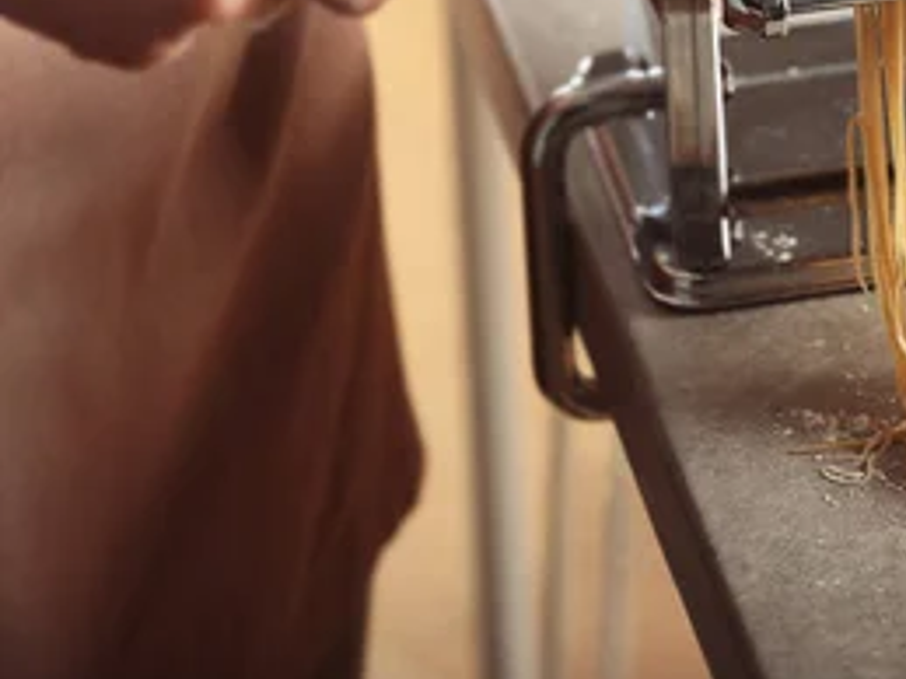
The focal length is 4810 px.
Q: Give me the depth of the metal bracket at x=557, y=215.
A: Approximately 131.4 centimeters.
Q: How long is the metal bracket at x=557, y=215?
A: Approximately 9.3 centimeters.
